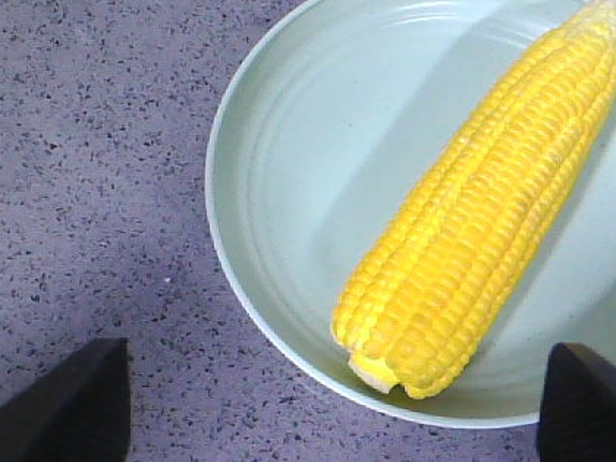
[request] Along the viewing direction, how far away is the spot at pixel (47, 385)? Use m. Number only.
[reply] 0.099
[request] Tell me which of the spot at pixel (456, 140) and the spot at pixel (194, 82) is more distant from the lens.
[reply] spot at pixel (194, 82)
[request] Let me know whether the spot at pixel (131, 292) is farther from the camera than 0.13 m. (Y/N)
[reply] Y
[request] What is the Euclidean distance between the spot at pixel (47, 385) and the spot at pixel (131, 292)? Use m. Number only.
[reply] 0.202
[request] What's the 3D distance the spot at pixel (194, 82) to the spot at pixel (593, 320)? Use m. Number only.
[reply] 0.198
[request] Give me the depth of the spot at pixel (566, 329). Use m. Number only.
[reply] 0.273
